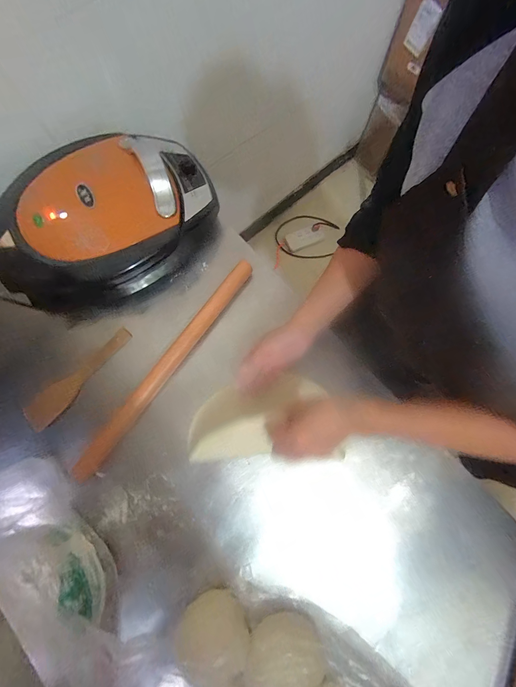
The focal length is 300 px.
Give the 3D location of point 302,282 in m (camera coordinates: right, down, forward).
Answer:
(0.213, -0.296, 1.427)

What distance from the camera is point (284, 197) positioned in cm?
141.4

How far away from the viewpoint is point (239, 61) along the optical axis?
0.797 metres

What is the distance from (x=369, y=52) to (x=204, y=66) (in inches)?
26.98

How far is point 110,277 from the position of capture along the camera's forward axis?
20.76 inches

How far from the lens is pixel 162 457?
536 mm

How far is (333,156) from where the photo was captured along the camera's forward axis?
1390 millimetres

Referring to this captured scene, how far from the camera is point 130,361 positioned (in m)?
0.614

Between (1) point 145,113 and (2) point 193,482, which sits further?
(1) point 145,113

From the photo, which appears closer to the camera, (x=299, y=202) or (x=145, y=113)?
(x=145, y=113)

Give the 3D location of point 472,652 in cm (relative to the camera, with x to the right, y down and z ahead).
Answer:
(34.3, 49.6, 47.3)

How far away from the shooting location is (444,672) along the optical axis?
46.2cm

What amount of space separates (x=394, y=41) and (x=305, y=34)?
0.378 metres

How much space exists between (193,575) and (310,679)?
214 millimetres

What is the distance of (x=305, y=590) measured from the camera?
0.493 m

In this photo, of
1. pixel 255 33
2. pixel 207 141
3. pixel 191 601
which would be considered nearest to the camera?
pixel 191 601

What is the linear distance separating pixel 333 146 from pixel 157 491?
1510 millimetres

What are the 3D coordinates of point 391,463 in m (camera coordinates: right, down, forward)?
(0.240, 0.217, 0.532)

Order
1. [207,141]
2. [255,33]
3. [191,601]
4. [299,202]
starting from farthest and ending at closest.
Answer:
[299,202] → [207,141] → [255,33] → [191,601]

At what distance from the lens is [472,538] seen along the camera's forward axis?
52.3 centimetres

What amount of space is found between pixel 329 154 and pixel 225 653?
5.457 feet

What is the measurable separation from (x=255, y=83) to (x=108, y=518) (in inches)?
46.57
